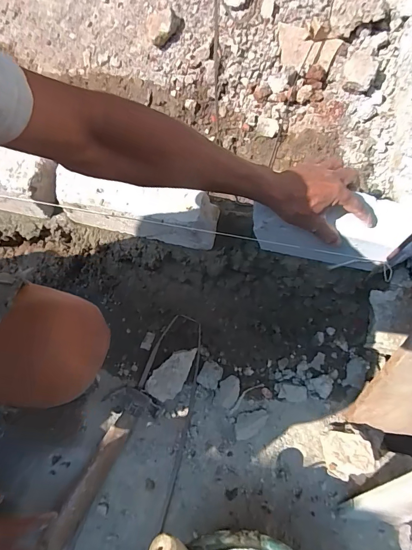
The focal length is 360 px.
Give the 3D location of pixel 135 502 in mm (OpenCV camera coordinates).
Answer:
(-113, 366, 585)

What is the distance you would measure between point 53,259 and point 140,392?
0.290 m

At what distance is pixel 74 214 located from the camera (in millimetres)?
601

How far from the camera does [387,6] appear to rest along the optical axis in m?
0.723

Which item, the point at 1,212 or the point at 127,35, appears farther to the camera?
the point at 127,35

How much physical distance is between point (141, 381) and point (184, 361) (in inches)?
3.31

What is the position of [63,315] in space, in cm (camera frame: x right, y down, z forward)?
(-13.5, 3.8, 34.3)

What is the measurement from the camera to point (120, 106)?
12.17 inches

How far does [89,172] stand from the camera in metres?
0.341

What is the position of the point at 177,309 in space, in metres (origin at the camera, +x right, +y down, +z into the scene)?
(-0.052, 0.064, 0.663)

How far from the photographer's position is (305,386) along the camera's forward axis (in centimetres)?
62.9

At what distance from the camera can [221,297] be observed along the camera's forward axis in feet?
2.145

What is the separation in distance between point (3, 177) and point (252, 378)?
0.516 metres

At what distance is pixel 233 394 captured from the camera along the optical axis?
2.025 feet

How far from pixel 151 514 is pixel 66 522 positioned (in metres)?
0.130

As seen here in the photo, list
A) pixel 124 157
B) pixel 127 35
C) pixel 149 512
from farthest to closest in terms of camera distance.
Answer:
pixel 127 35
pixel 149 512
pixel 124 157

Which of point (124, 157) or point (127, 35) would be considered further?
point (127, 35)

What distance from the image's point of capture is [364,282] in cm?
61.6

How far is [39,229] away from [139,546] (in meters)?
0.544

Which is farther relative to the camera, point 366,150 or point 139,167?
point 366,150

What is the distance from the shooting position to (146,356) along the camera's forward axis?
25.66 inches

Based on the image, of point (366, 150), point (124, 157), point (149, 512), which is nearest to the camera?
point (124, 157)

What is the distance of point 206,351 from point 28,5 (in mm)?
791
